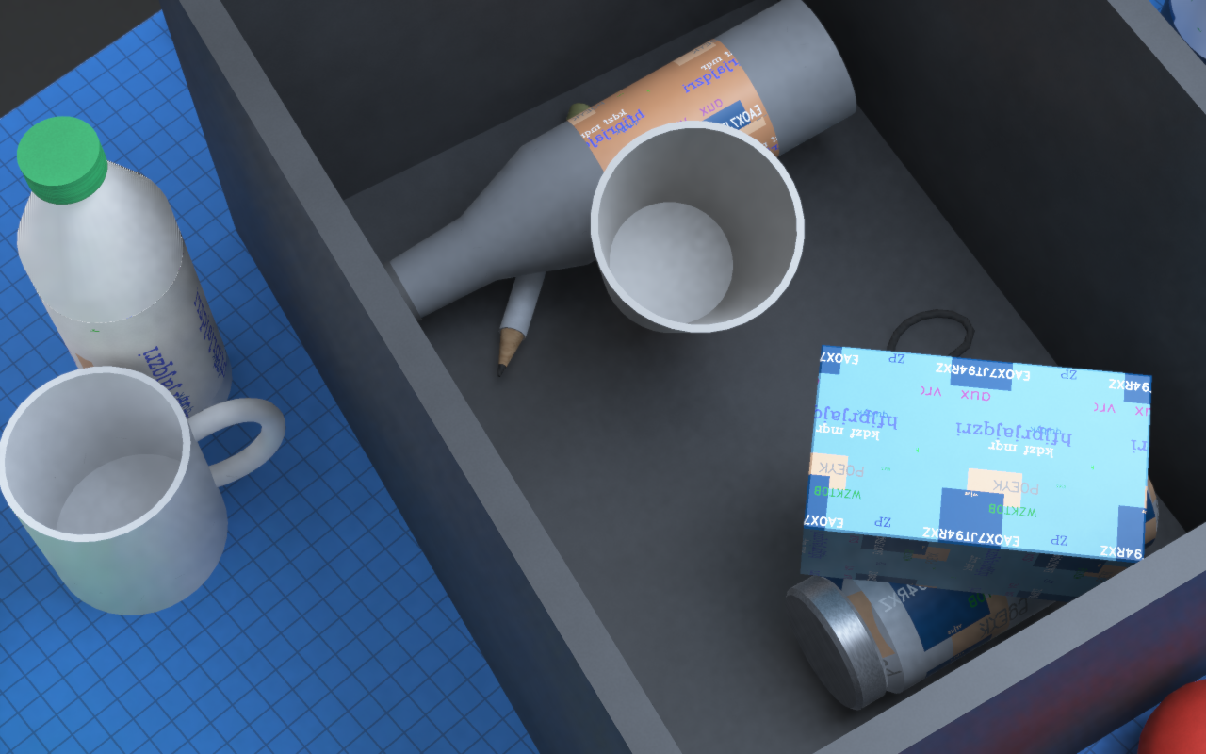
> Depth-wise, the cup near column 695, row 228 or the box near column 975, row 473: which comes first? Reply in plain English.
The box, by the look of it.
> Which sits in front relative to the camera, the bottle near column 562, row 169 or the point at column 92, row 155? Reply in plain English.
Pretty sure it's the point at column 92, row 155.
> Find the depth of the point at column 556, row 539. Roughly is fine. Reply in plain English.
Roughly 0.85 metres.
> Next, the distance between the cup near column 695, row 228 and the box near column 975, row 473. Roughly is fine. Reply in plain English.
About 0.20 metres apart.
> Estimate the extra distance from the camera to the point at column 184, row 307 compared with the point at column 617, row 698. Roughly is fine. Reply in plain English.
Close to 0.21 metres.
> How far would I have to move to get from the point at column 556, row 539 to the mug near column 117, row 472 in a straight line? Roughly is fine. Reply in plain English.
Best guess: 0.19 metres.
